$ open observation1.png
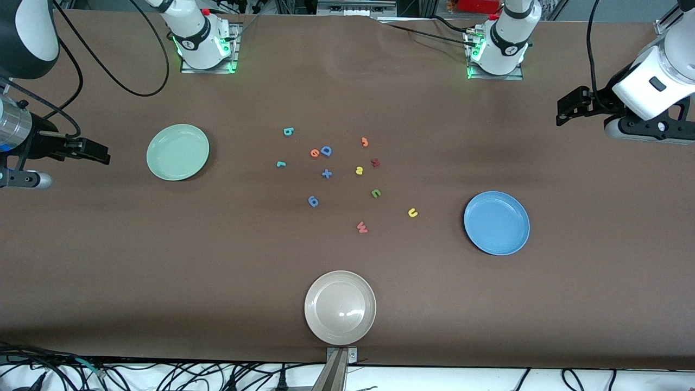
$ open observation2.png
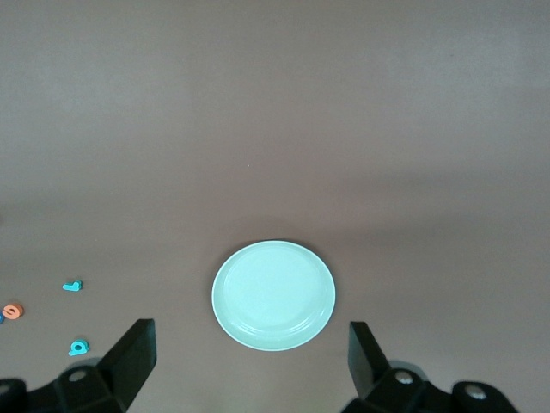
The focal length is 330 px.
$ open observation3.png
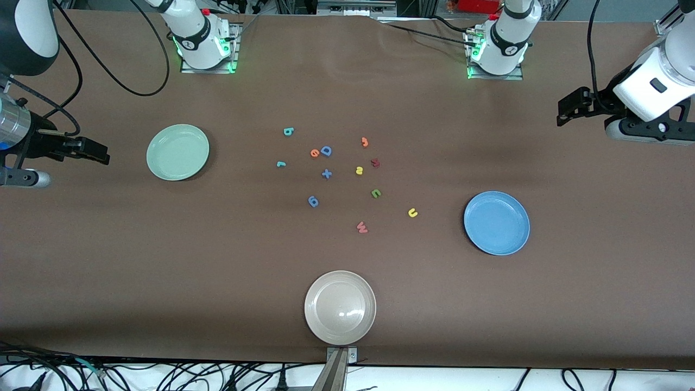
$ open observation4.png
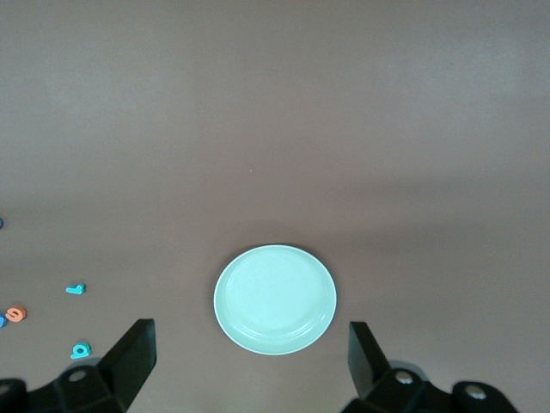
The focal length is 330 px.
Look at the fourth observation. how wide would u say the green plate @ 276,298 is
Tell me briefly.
For the green plate @ 276,298, the width is 20.0 cm.
